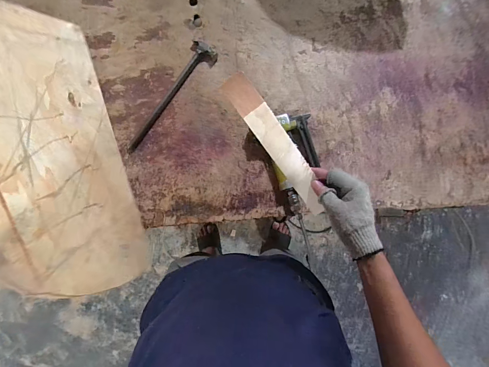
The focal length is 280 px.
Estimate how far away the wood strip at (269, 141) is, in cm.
44.6
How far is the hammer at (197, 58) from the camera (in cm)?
67.4
